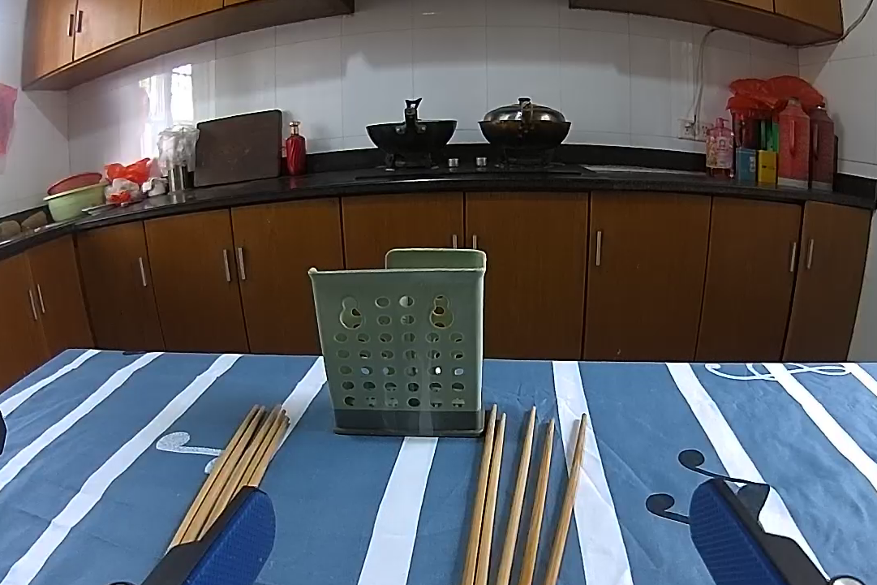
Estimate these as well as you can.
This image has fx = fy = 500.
the pale green perforated utensil holder near <401, 334> width, estimated	127mm
the pale green perforated utensil holder near <401, 334> depth (from camera)	376mm
